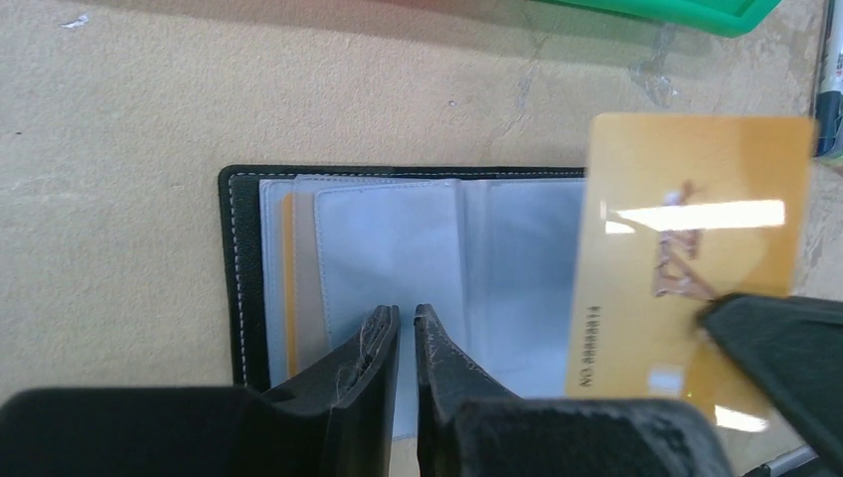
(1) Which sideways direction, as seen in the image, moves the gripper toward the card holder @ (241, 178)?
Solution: left
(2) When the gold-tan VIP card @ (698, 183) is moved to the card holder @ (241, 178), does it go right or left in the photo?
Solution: left
